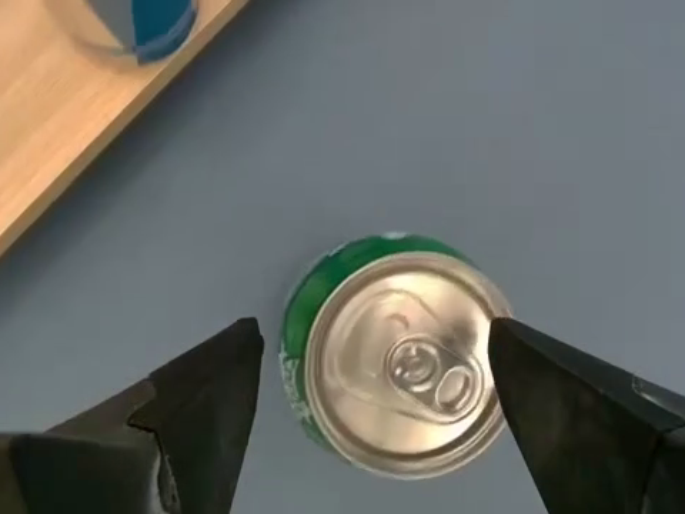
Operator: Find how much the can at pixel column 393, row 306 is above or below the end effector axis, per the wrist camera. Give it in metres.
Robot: Up: 0.006 m.
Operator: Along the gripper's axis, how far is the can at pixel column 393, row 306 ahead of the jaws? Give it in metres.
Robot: Approximately 0.007 m.
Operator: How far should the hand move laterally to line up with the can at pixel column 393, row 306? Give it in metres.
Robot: Right: 0.005 m.
